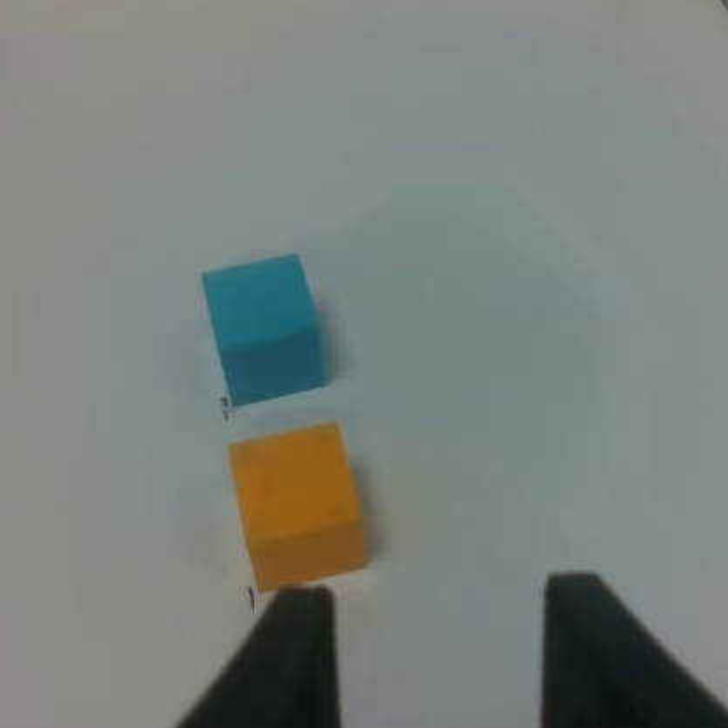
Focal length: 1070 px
Query: Relative to where the hand is now, is the orange cube at pixel (299, 506) left or right?
Result: Left.
Query: how far is the blue cube at pixel (264, 328) off the gripper centerline, left or right (inches)?
Result: 1.8 inches left.
Query: Tell me the along-axis distance from the gripper's tips to the orange cube at pixel (299, 506). (Unit: inches)
Result: 8.8 inches.
Query: How much reach is still needed along the approach axis to get level with the blue cube at pixel (264, 328) (inches)?
Result: 11.5 inches.
